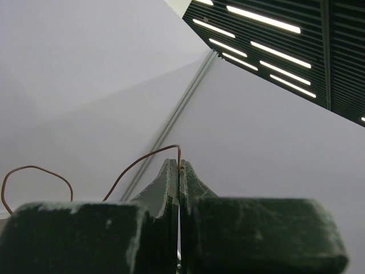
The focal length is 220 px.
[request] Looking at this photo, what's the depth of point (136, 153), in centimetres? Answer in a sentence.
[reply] Seen from the camera, point (136, 153) lies at a depth of 112.4 centimetres.
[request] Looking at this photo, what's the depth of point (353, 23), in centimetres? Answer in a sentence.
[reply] Seen from the camera, point (353, 23) lies at a depth of 233.6 centimetres.
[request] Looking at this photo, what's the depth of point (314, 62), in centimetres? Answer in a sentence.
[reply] Seen from the camera, point (314, 62) lies at a depth of 342.0 centimetres.
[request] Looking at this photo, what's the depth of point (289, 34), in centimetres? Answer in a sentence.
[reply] Seen from the camera, point (289, 34) lies at a depth of 313.2 centimetres.
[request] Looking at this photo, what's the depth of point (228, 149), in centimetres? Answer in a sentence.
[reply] Seen from the camera, point (228, 149) lies at a depth of 97.2 centimetres.
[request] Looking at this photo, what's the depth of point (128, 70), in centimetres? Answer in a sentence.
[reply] Seen from the camera, point (128, 70) lies at a depth of 83.7 centimetres.
